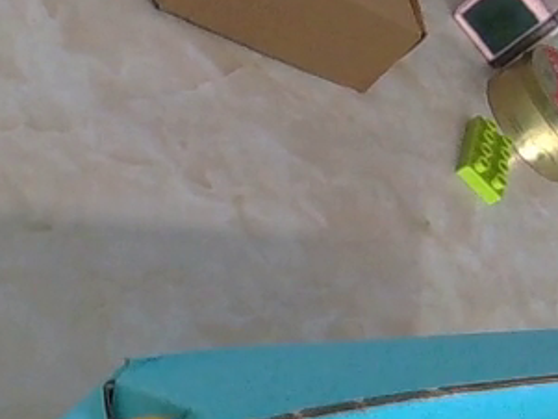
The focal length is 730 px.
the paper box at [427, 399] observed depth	4.9 in.
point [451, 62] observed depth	21.8 in.
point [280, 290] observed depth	12.7 in.
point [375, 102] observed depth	17.9 in.
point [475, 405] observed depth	5.4 in.
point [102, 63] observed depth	12.4 in.
